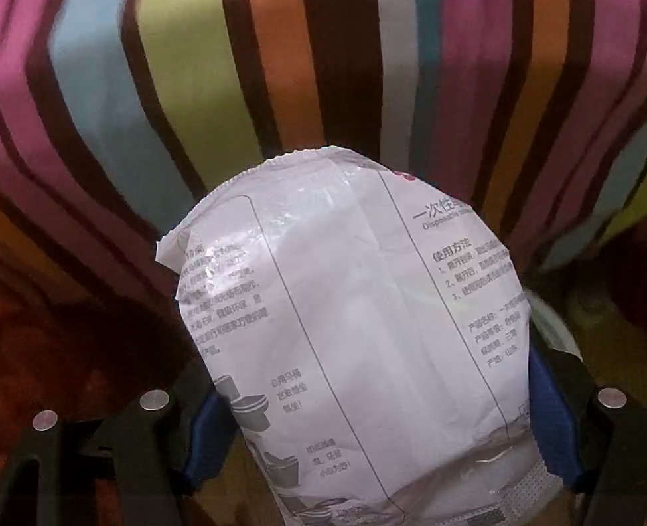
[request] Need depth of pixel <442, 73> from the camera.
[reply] ~5 inches
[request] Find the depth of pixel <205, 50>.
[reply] ~5 inches
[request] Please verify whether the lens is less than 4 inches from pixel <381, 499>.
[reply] yes
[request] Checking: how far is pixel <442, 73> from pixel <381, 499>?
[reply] ~5 inches
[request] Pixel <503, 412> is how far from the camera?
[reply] ~3 inches
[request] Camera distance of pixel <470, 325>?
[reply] ~3 inches
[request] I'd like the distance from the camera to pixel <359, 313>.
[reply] ~3 inches
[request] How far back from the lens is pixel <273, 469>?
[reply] ~3 inches
